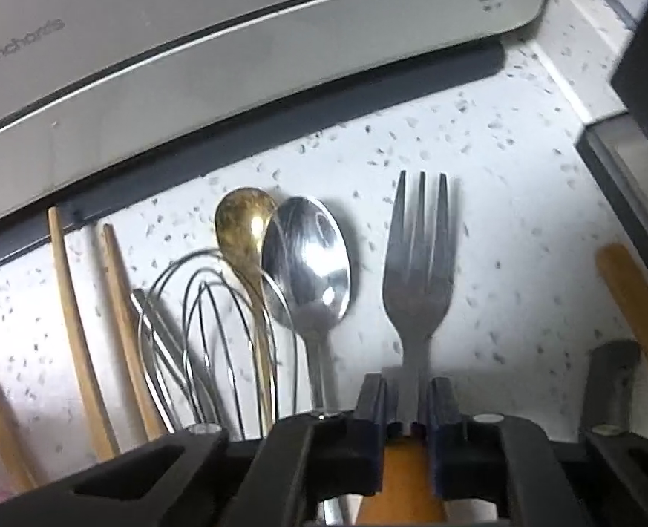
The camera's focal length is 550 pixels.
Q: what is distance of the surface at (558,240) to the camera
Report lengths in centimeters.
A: It's 18.5 centimeters away.
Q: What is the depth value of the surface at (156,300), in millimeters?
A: It's roughly 192 millimeters from the lens.
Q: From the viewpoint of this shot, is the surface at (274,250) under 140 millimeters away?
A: no
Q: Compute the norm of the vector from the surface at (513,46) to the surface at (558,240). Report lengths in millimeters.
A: 93 millimeters
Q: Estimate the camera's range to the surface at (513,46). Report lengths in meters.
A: It's roughly 0.219 meters from the lens.
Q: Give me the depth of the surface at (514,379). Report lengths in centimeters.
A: I'd say 17.0 centimeters.
